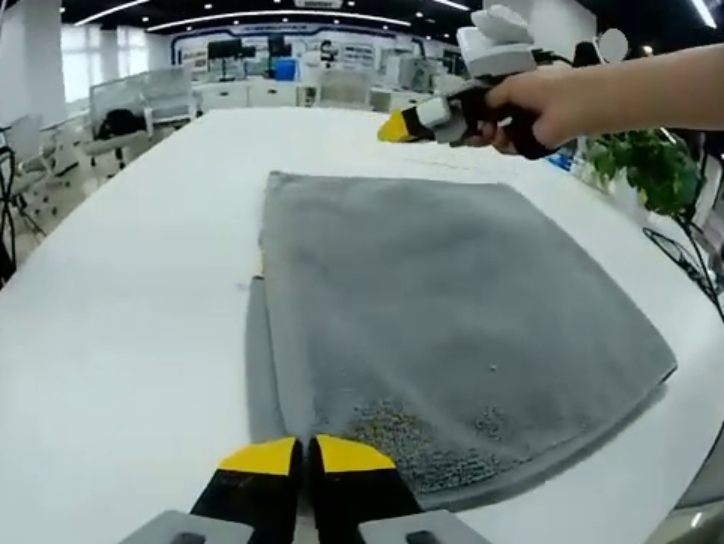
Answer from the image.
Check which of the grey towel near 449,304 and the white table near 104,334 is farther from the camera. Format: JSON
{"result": "grey towel"}
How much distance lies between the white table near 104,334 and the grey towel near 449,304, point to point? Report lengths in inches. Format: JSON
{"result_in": 9.1}
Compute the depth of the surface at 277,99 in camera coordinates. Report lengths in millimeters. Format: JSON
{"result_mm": 2313}
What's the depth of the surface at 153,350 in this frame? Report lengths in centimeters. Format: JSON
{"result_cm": 14.8}
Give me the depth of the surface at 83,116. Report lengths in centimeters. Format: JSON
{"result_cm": 187.8}
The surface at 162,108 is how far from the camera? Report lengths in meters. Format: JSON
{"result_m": 2.005}
